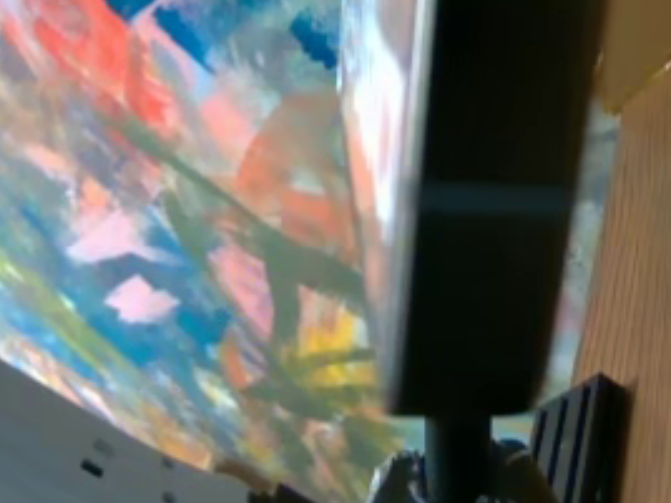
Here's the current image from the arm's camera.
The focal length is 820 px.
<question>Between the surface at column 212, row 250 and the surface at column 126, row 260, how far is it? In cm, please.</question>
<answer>roughly 16.0 cm</answer>
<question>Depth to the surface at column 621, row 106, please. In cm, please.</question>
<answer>roughly 72.7 cm</answer>
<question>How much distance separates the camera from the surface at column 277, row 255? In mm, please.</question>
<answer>roughly 1097 mm</answer>
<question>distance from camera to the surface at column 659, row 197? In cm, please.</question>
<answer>roughly 55.5 cm</answer>
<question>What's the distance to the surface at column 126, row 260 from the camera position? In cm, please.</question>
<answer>roughly 122.5 cm</answer>
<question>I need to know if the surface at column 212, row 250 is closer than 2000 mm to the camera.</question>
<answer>yes</answer>
